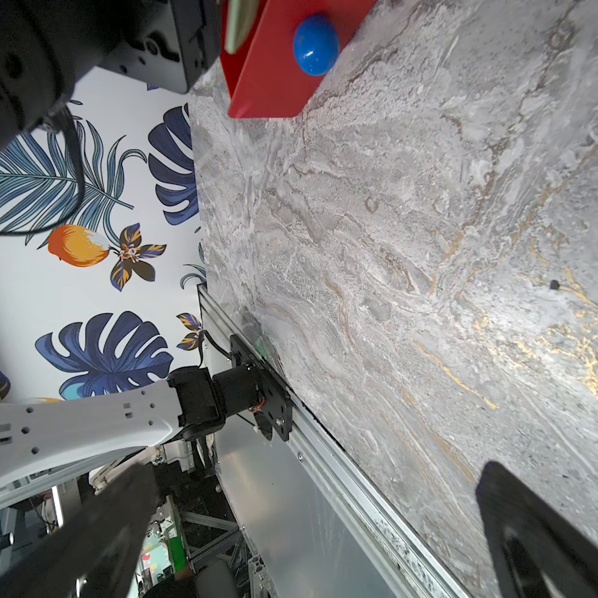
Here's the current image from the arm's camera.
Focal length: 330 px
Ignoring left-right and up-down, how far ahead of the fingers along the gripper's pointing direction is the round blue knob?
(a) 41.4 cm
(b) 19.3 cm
b
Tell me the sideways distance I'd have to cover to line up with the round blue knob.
left 0.2 cm
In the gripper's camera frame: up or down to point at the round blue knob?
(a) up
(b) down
a
